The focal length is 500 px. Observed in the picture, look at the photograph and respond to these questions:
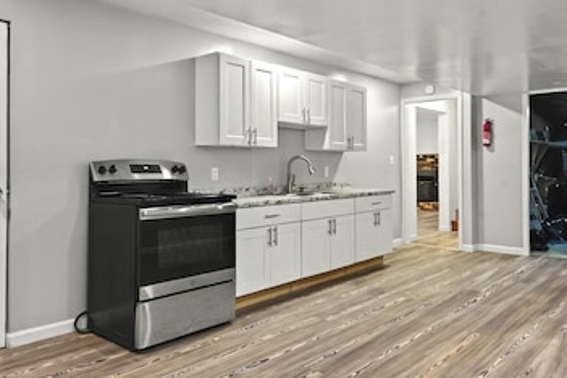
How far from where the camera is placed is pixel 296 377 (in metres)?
2.75

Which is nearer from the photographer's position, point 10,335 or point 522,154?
point 10,335

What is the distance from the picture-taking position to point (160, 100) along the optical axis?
402 centimetres

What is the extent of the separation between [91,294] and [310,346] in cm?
156

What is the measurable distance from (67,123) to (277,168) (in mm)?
2195

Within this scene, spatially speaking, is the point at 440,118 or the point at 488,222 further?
the point at 440,118

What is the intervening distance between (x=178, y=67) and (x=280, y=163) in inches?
60.0

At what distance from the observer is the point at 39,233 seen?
3.40 meters

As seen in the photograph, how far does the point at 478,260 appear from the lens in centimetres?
592

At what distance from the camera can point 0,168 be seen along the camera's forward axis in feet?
10.5

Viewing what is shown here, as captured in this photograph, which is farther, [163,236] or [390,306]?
[390,306]

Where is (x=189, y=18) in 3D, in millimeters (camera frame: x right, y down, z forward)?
(-745, -1368, 3991)

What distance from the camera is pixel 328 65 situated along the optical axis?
5717mm

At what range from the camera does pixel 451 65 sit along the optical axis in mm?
4700

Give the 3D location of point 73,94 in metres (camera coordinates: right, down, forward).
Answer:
(-1.45, -0.66, 3.51)

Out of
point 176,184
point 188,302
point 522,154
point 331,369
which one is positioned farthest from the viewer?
point 522,154

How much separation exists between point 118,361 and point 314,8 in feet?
7.97

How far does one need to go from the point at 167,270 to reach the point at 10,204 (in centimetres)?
106

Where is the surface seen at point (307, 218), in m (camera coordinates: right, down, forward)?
(0.23, 0.26, 4.62)

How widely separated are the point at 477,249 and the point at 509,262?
800 mm

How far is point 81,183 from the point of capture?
3.59 metres

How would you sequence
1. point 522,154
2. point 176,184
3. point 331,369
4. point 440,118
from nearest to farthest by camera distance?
point 331,369 < point 176,184 < point 522,154 < point 440,118

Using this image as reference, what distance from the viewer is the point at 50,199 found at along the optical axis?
3444 millimetres
